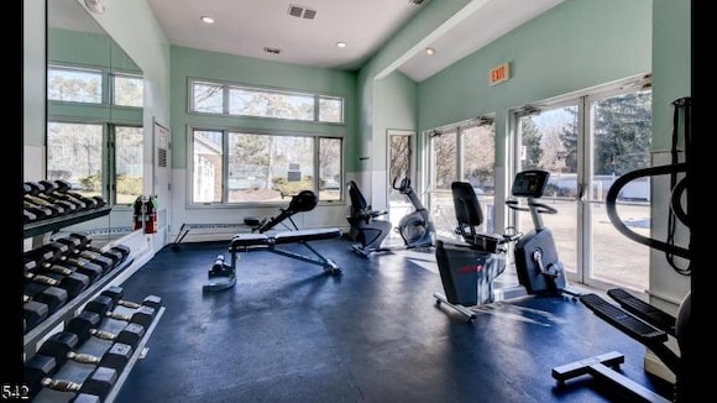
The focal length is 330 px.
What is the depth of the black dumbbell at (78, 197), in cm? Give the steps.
Edges: (54, 182), (106, 205)
Actual span ≈ 32.1 cm
Span in the image = sqrt((106 - 54)^2 + (205 - 182)^2) = 57 px
Distance = focal length * actual span / span in the image = 330 * 32.1 / 57 = 185.8 cm
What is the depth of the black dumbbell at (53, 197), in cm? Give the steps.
Edges: (23, 197), (76, 206)
Actual span ≈ 26.1 cm
Span in the image = sqrt((76 - 23)^2 + (206 - 197)^2) = 54 px
Distance = focal length * actual span / span in the image = 330 * 26.1 / 54 = 159.5 cm
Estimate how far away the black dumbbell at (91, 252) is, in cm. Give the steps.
Edges: (55, 239), (122, 259)
Actual span ≈ 38.4 cm
Span in the image = sqrt((122 - 55)^2 + (259 - 239)^2) = 70 px
Distance = focal length * actual span / span in the image = 330 * 38.4 / 70 = 181.0 cm
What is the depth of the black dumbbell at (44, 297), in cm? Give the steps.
Edges: (27, 284), (60, 308)
Actual span ≈ 15.6 cm
Span in the image = sqrt((60 - 27)^2 + (308 - 284)^2) = 41 px
Distance = focal length * actual span / span in the image = 330 * 15.6 / 41 = 125.6 cm
